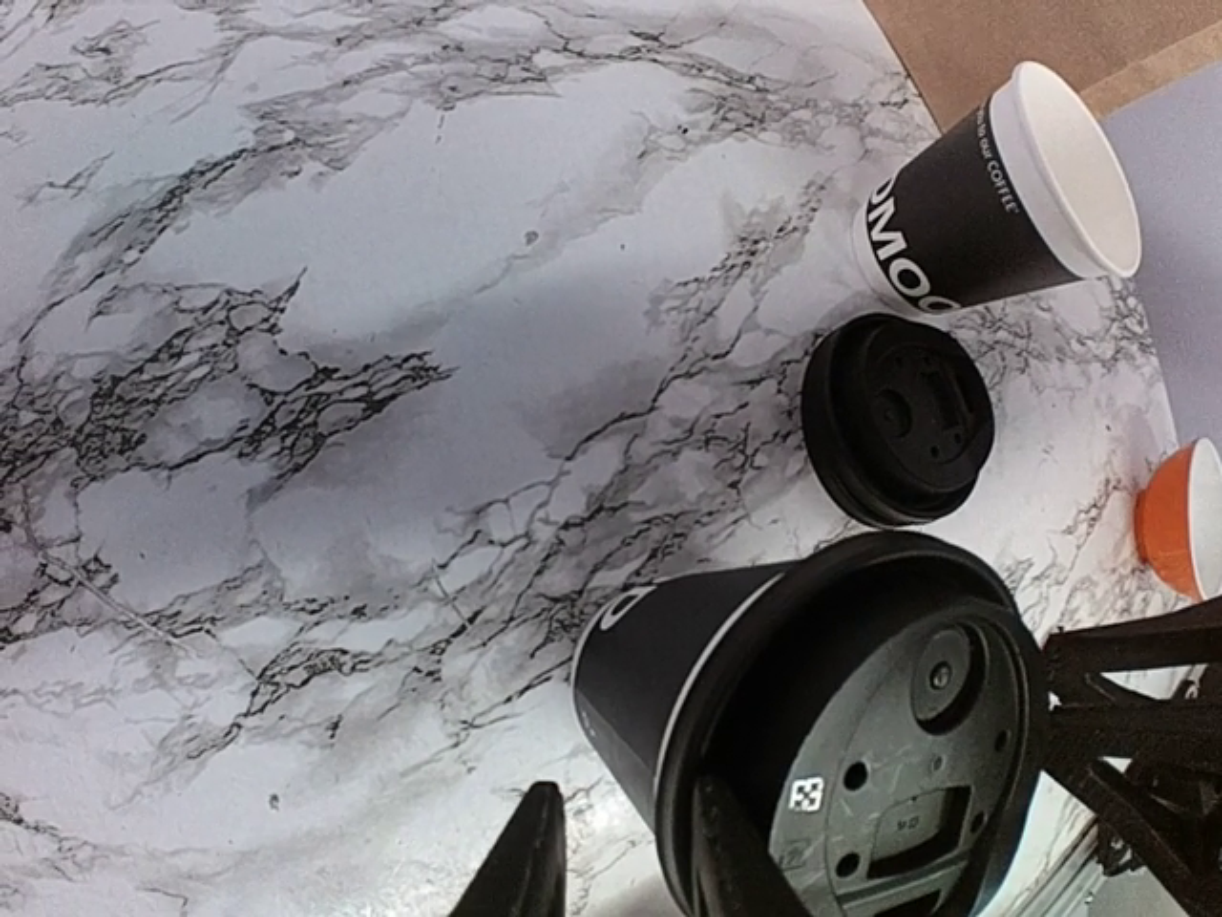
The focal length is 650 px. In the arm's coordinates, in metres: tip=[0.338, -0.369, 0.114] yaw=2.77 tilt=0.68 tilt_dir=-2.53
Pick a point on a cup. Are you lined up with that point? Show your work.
Cup: pixel (1016, 205)
Spot straight below the gripper: (628, 806)
Offset right in the picture ≈ 0.156 m
Offset up in the picture ≈ 0.153 m
Picture right, in the arm's axes = (cos(yaw), sin(yaw)) = (cos(2.77), sin(2.77)) = (-0.932, 0.363)
Picture up, in the arm's axes = (-sin(yaw), cos(yaw)) = (-0.363, -0.932)
Move = offset right × picture right + offset up × picture up = 0.156 × (-0.932, 0.363) + 0.153 × (-0.363, -0.932) = (-0.201, -0.086) m
Goal = tip + move = (0.338, -0.369) + (-0.201, -0.086) = (0.137, -0.455) m
Distance to move = √((-0.201)² + (-0.086)²) = 0.219 m
Lined up (within 0.02 m)? 0.219 ≥ 0.02, so no
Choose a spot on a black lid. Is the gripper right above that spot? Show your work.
Black lid: pixel (898, 411)
Spot straight below the gripper: (628, 806)
Offset right in the picture ≈ 0.150 m
Offset up in the picture ≈ 0.091 m
Picture right, in the arm's axes = (cos(yaw), sin(yaw)) = (cos(2.77), sin(2.77)) = (-0.932, 0.363)
Picture up, in the arm's axes = (-sin(yaw), cos(yaw)) = (-0.363, -0.932)
Move = offset right × picture right + offset up × picture up = 0.150 × (-0.932, 0.363) + 0.091 × (-0.363, -0.932) = (-0.173, -0.030) m
Goal = tip + move = (0.338, -0.369) + (-0.173, -0.030) = (0.165, -0.399) m
Distance to move = √((-0.173)² + (-0.030)²) = 0.176 m
Lined up (within 0.02 m)? 0.176 ≥ 0.02, so no
